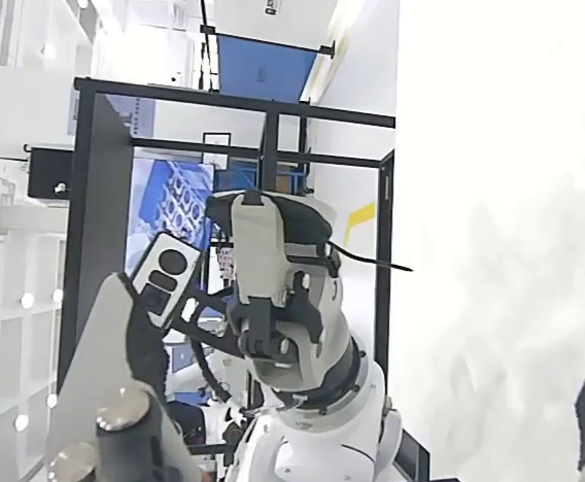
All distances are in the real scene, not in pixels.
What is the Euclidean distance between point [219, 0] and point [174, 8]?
1.27 m.
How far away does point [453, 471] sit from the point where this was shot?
0.41 m.
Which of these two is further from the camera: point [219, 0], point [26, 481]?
Point [26, 481].
